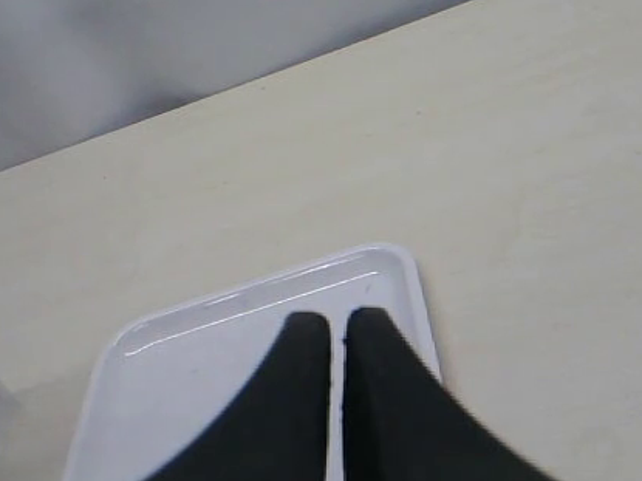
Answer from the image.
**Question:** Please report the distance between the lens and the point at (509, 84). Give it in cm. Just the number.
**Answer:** 54.2

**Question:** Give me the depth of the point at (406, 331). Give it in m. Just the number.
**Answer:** 0.392

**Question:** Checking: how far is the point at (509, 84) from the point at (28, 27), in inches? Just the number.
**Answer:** 17.1

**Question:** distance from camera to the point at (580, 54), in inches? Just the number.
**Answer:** 21.2

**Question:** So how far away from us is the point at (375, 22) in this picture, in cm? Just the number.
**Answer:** 69.6

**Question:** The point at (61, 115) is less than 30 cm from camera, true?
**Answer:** No

